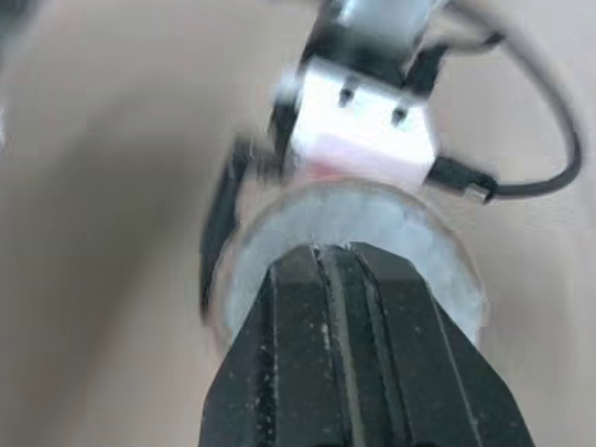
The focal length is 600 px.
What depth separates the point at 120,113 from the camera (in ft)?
1.161

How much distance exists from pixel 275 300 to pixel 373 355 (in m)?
0.014

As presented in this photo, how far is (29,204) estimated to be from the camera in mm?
301

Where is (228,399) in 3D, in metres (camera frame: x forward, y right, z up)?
(0.063, -0.007, -0.019)

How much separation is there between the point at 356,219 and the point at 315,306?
45 millimetres

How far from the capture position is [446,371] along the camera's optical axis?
0.064 m

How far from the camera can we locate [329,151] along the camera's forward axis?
194 mm

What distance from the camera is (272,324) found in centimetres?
6.8

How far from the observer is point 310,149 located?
19.4cm

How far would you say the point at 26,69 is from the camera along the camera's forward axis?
0.360 metres

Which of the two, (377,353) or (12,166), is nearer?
(377,353)

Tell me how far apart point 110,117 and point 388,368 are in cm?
32.1

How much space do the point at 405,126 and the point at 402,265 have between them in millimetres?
134

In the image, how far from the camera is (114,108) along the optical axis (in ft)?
1.163

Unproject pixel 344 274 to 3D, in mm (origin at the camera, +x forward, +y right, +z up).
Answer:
(77, 6, -7)

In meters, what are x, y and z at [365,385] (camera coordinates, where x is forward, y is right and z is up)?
(0.062, 0.007, -0.017)

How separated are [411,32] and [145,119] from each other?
0.179 m

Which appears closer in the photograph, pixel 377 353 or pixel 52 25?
pixel 377 353

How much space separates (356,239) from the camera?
0.113 m

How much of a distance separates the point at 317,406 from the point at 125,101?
1.096ft
